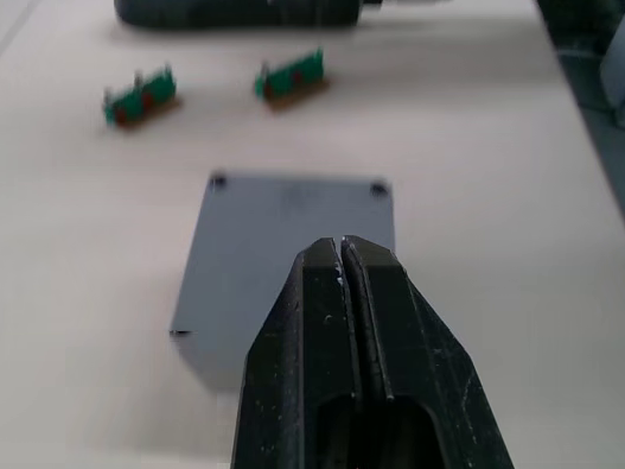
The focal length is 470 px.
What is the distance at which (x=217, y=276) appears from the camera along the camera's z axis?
0.160 meters

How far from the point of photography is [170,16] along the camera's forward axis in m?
0.315

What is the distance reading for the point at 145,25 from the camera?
0.324 meters

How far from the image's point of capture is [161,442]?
18.4 cm

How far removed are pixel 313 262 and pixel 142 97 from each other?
24.7 cm

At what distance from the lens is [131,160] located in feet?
0.887

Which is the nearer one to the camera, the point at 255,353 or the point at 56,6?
the point at 255,353

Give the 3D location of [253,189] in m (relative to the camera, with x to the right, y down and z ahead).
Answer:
(-0.023, -0.017, 0.178)

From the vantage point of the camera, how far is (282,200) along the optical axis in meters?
0.175

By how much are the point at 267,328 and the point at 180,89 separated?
274 millimetres

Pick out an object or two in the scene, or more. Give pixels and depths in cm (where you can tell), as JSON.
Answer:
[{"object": "dark electric screwdriver", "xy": [240, 0], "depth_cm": 30.6}, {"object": "flat lid", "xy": [289, 242]}]

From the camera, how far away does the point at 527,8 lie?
35.1 cm

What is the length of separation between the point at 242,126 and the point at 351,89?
76 millimetres

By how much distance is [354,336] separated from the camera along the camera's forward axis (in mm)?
64

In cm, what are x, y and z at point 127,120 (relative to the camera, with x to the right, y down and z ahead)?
(-11.5, -7.1, 28.3)

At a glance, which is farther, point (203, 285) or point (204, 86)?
point (204, 86)

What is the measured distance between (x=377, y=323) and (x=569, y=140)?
267 mm

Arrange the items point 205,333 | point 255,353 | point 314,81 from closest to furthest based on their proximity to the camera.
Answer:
point 255,353 < point 205,333 < point 314,81
